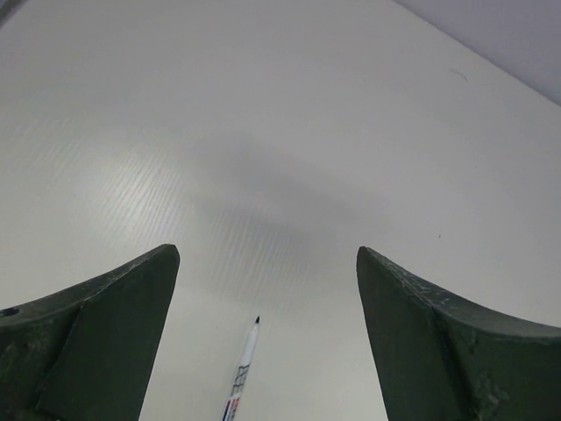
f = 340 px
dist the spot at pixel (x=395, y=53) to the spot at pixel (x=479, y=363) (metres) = 0.513
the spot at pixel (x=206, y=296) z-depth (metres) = 0.307
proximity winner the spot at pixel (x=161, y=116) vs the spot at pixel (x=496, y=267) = spot at pixel (x=161, y=116)
